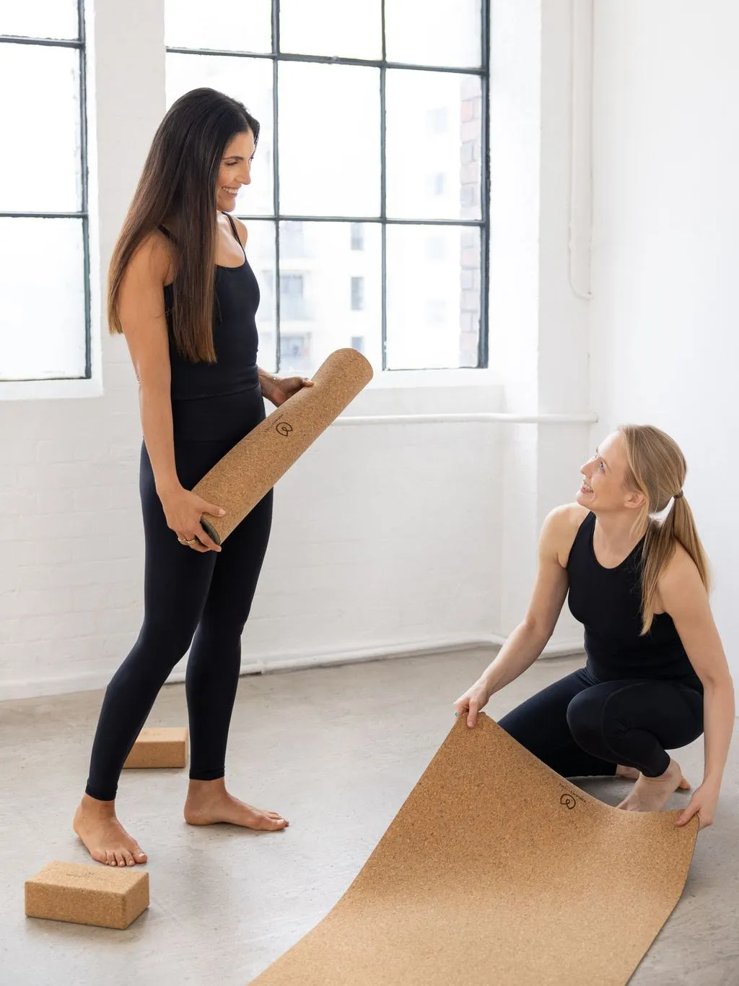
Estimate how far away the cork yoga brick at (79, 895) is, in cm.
215.8
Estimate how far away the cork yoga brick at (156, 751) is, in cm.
296.3
